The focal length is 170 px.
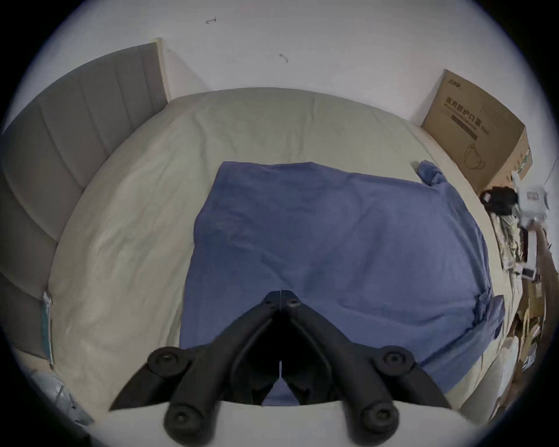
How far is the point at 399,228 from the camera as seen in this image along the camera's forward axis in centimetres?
21.8

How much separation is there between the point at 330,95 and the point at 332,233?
2.569 ft

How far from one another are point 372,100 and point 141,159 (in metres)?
1.029

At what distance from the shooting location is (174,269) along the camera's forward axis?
16.4 cm

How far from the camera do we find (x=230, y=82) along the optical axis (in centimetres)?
58.4

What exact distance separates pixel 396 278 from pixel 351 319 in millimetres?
85

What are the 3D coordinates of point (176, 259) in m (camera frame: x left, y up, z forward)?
(0.123, -0.042, 0.171)

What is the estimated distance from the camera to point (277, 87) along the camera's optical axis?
62.3cm

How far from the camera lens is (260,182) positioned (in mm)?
238

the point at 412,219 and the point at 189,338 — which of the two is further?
the point at 412,219

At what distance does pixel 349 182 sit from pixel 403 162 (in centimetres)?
24.8

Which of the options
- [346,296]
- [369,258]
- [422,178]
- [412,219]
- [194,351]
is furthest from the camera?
[422,178]

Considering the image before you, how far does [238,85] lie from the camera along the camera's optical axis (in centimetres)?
60.3

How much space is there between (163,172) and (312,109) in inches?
18.81

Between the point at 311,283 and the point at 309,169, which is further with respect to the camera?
the point at 309,169

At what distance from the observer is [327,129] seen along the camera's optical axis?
37.0cm

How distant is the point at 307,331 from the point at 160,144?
0.462 metres

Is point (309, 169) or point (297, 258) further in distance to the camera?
point (309, 169)

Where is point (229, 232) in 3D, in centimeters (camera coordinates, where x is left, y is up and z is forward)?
(6.0, -1.0, 19.3)

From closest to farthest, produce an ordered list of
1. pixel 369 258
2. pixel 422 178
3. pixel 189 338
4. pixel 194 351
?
pixel 194 351 → pixel 189 338 → pixel 369 258 → pixel 422 178

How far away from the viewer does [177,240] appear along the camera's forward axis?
184 mm

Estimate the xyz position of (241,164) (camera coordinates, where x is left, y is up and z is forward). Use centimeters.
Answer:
(6.4, 10.0, 26.2)

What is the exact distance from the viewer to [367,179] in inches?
10.47
